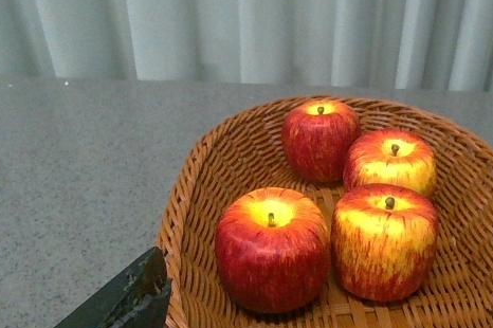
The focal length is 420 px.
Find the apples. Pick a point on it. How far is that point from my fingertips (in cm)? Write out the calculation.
Where the fingertips would meet: at (334, 252), depth: about 10.2 cm
Apples: at (384, 241), depth: about 23.9 cm
Ahead = object depth - fingertip depth = 23.9 - 10.2 = 13.7 cm
Right of the fingertips: about 4.1 cm
Down from the fingertips: about 2.3 cm
Distance = sqrt(ahead^2 + right^2 + down^2) = sqrt(13.7^2 + 4.1^2 + 2.3^2) = 14.5 cm
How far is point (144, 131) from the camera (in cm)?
50.3
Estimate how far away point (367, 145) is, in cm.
32.5
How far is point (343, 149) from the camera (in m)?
0.347
